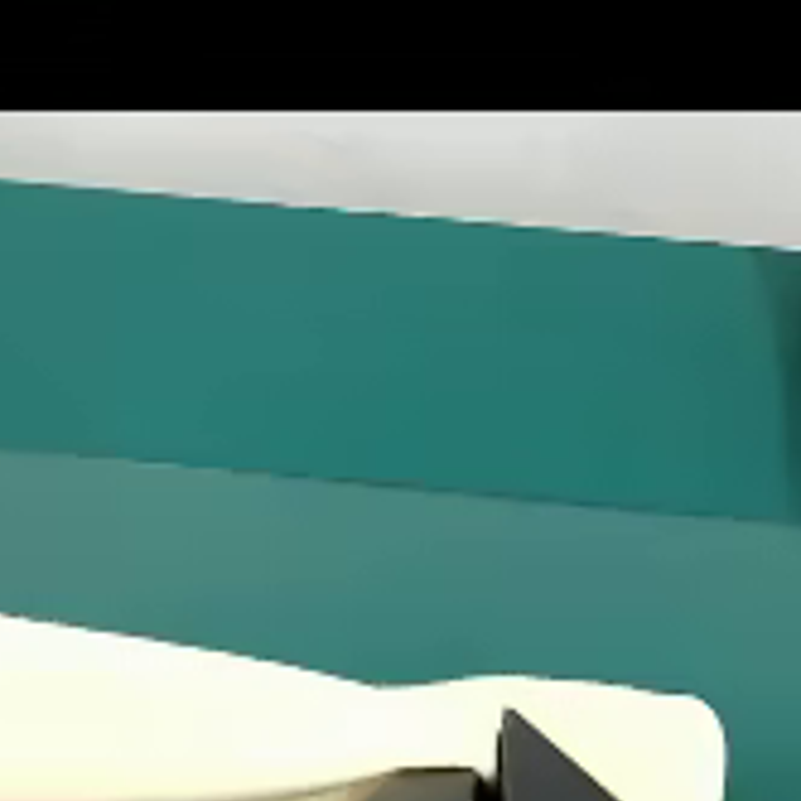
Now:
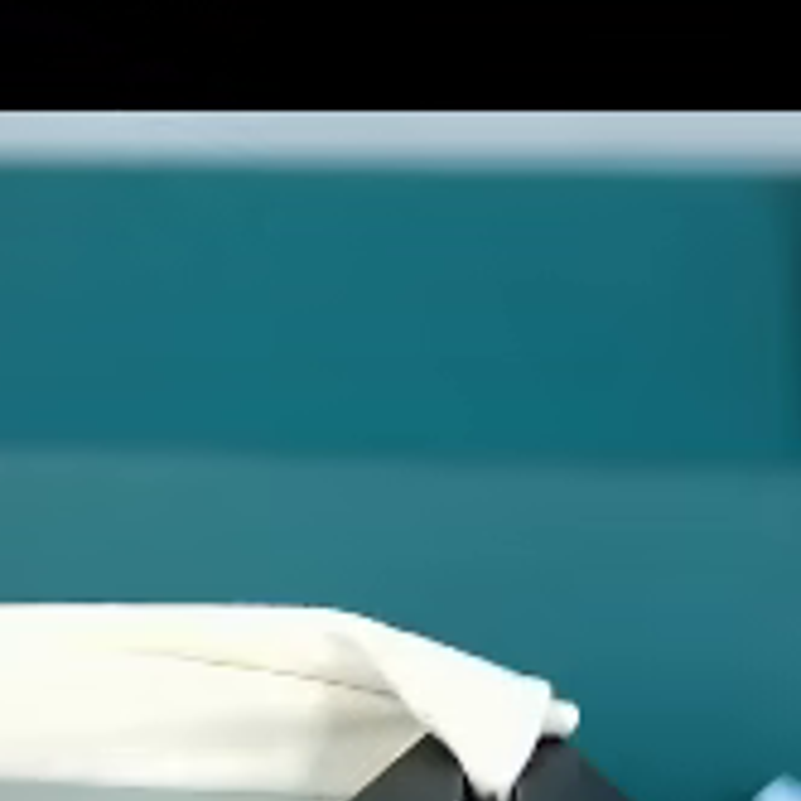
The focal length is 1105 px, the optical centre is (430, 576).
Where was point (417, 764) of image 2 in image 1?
on the gripper
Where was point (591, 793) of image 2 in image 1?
on the gripper
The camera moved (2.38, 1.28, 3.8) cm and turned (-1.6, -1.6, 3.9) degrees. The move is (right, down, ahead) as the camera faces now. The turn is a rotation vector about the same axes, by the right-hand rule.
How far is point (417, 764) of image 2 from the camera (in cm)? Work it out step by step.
In image 1: it moves with the camera, so can't triangulate
Depth ≈ 14.5 cm
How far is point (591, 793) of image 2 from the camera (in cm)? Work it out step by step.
In image 1: it moves with the camera, so can't triangulate
Depth ≈ 13.6 cm
